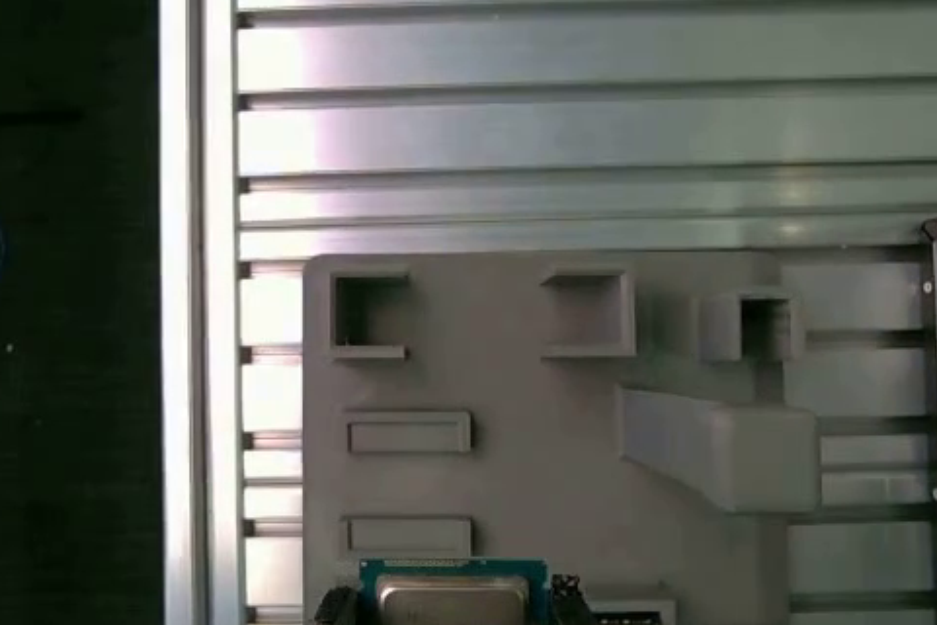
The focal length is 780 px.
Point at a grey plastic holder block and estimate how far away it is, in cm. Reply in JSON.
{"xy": [375, 432], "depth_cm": 34.1}
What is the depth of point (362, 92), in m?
0.366
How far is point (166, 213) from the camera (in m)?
0.363
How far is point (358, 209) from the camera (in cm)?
36.3
